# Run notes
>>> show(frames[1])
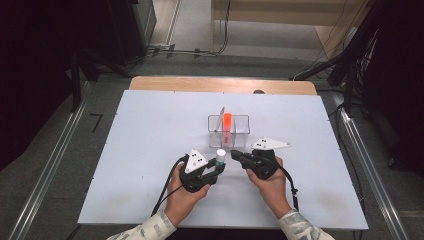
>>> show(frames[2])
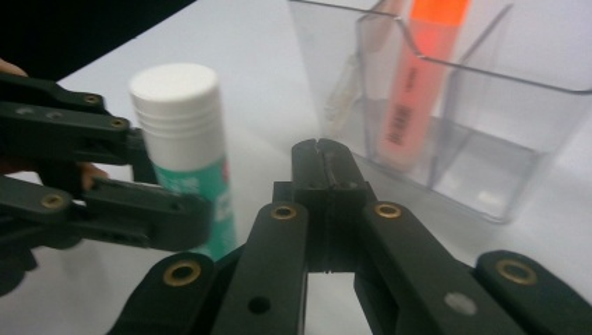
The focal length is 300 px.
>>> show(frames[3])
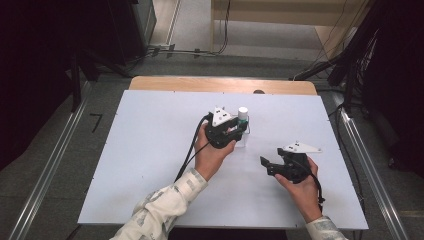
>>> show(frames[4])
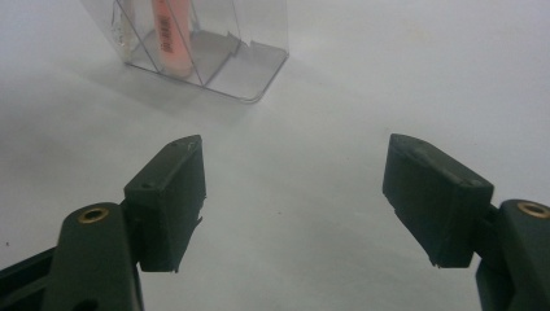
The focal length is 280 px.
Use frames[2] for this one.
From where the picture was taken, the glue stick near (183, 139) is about 9.5 cm away.
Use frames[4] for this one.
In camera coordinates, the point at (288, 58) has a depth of 21.3 cm.
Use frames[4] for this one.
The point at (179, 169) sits 7.9 cm from the camera.
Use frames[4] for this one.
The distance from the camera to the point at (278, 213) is 15.0 cm.
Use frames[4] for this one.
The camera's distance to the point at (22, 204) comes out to 16.6 cm.
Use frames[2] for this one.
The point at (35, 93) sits 12.8 cm from the camera.
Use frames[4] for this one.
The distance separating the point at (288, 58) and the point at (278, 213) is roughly 12.2 cm.
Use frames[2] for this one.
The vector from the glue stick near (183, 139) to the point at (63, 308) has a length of 16.4 cm.
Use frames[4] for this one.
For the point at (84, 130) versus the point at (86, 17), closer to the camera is the point at (84, 130).
